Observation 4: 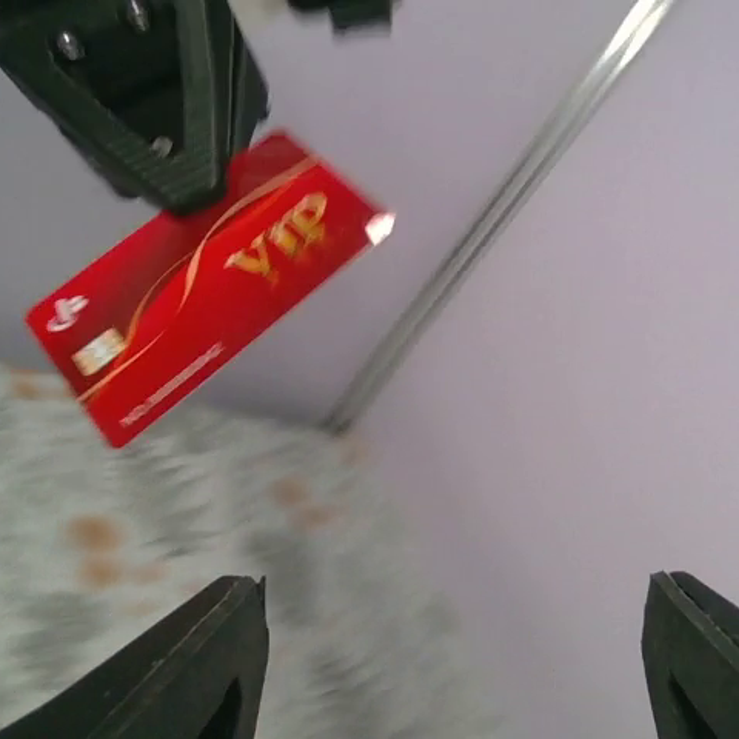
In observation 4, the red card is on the left.
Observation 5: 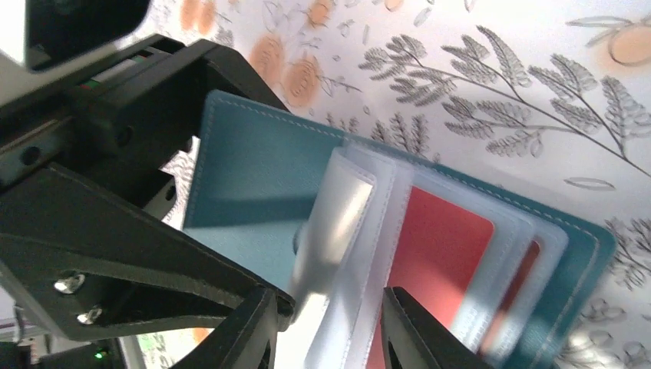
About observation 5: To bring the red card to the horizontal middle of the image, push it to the left.
